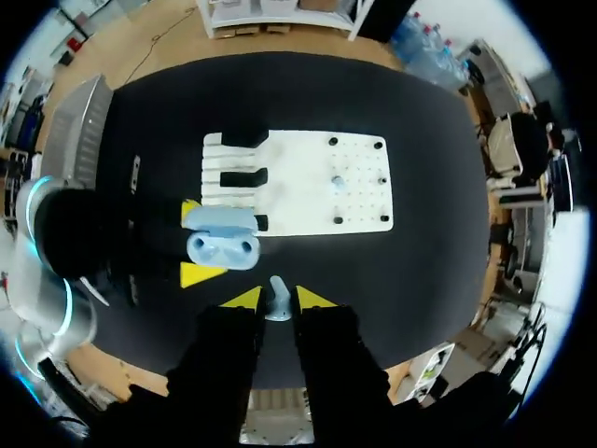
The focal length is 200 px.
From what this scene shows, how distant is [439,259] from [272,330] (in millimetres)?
352

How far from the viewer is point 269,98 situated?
0.282 m

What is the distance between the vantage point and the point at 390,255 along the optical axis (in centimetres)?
29.9

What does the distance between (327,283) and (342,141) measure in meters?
0.224

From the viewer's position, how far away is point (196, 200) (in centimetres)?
27.6

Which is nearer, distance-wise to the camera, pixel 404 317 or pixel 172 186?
pixel 172 186

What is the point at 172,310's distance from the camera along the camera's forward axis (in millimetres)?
275

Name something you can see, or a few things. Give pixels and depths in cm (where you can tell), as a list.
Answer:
- small pale earbud [277, 303]: 9.8 cm
- light blue earbud case [223, 242]

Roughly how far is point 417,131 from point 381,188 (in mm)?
166

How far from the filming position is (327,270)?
0.292 metres

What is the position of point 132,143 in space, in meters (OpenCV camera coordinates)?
(-0.284, -0.138, 0.263)

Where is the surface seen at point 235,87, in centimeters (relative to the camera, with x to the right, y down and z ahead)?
(-8.8, -22.5, 27.8)

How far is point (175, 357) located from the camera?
276 millimetres

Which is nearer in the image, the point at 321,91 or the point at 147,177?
the point at 147,177

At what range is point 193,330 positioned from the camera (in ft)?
0.914

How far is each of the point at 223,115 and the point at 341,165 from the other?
0.205m

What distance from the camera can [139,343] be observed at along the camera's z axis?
26.8cm
